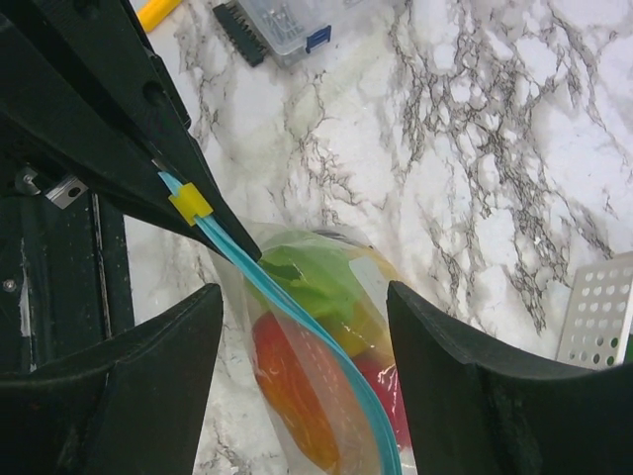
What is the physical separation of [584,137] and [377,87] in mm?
225

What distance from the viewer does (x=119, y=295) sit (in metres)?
0.36

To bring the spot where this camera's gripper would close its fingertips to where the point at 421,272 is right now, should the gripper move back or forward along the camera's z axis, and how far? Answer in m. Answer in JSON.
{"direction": "forward", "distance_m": 0.227}

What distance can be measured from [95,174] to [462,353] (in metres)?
0.13

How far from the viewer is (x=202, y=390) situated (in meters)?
0.12

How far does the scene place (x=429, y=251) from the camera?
1.246ft

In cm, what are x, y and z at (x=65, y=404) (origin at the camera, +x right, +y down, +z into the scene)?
(-3.7, 2.4, 5.6)

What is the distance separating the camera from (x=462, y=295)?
14.72 inches

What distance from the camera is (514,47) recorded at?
16.56 inches

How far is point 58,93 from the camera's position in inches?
4.81

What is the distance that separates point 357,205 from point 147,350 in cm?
31.5

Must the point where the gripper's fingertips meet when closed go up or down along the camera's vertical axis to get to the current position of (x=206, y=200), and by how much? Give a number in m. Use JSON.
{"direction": "up", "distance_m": 0.036}

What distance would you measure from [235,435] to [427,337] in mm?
312

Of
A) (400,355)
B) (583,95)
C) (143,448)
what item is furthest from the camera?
(583,95)

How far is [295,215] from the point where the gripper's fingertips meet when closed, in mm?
236

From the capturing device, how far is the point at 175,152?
0.15 meters

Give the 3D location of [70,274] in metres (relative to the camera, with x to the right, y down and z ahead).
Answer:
(-0.235, 0.033, 0.363)

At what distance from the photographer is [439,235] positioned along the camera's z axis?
383mm

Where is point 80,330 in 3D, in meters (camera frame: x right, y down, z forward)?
(-0.221, 0.084, 0.356)

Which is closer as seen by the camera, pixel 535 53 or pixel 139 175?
pixel 139 175

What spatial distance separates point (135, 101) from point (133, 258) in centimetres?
26.5

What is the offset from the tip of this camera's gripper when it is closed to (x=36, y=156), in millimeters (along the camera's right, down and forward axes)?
(-111, -54, 9)

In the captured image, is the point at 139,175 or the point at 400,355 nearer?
the point at 400,355

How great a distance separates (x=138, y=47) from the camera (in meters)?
0.14

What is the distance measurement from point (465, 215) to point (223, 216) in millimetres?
292

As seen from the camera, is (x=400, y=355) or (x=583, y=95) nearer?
(x=400, y=355)

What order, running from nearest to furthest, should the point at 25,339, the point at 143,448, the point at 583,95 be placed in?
the point at 143,448 → the point at 25,339 → the point at 583,95
